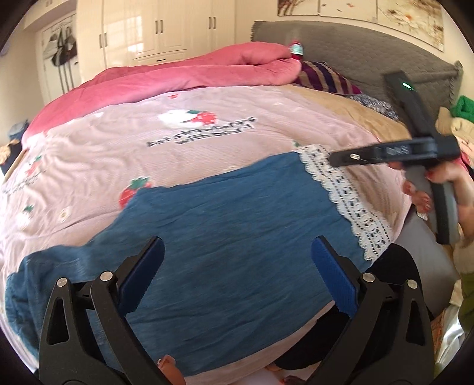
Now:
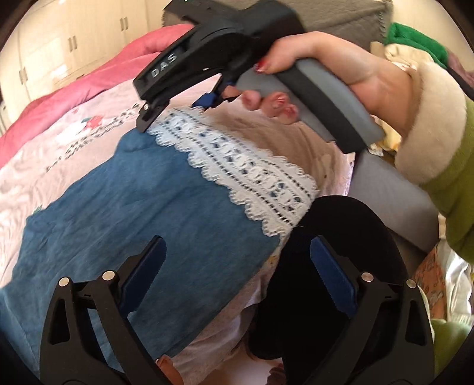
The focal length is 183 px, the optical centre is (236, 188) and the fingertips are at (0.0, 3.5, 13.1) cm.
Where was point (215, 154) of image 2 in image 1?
[344, 197]
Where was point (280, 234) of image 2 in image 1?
[372, 260]
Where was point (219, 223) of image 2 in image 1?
[343, 244]
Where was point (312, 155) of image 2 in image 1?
[388, 212]
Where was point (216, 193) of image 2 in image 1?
[345, 225]
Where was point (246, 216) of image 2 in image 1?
[358, 244]
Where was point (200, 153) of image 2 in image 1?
[336, 194]
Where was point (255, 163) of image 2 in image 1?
[366, 212]
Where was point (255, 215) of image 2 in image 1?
[363, 245]
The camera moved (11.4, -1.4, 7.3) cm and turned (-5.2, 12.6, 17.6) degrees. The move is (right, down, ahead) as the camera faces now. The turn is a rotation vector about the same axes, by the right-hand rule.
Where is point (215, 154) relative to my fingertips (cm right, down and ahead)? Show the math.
Match in image 1: (344, 197)
Lens distortion: too large to triangulate
Estimated depth ≈ 17.7 cm
Right of the camera = (x − centre x) × depth ÷ focal length = (215 − 236) × 17.7 ÷ 183 = -2.0 cm
Down from the camera = (y − centre y) × depth ÷ focal length = (154 − 188) × 17.7 ÷ 183 = -3.3 cm
Offset = (right, down, depth) − fingertips = (-2.0, -3.3, 17.7) − (0.0, 3.5, 13.1) = (-2.0, -6.8, 4.6) cm
Between the fingers? no
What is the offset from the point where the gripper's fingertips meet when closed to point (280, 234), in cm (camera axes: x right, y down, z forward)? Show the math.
Match in image 1: (372, 260)
Lens distortion: too large to triangulate
Estimated depth ≈ 14.4 cm
Right of the camera ≈ 3.7 cm
Down from the camera ≈ 3.7 cm
Offset = (right, down, depth) − fingertips = (3.7, 3.7, 14.4) − (0.0, 3.5, 13.1) = (3.7, 0.2, 1.3) cm
Between the fingers? maybe
